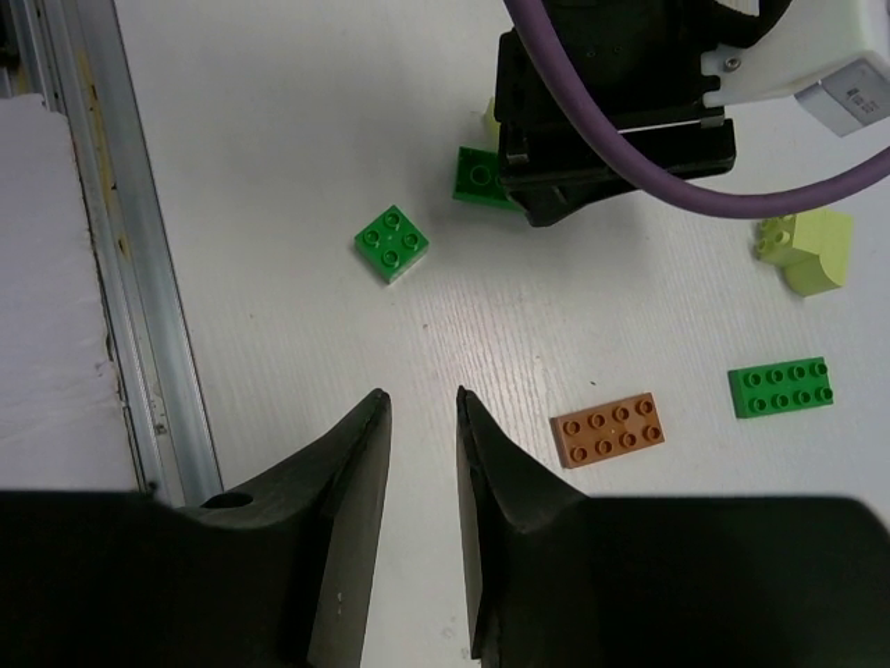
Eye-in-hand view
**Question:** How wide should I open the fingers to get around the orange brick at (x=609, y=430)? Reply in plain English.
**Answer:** Best guess: 3.2 cm.

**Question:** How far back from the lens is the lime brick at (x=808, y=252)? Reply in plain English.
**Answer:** Roughly 33.7 cm from the viewpoint.

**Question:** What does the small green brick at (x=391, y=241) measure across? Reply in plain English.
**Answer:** 3.5 cm

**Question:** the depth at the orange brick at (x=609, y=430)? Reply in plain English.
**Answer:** Roughly 33.0 cm.

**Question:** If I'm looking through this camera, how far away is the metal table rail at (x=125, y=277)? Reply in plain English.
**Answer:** About 32.0 cm.

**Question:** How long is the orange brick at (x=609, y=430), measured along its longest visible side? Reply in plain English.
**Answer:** Estimated 6.7 cm.

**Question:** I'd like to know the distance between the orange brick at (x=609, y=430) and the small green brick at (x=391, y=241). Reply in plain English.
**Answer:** roughly 17.3 cm

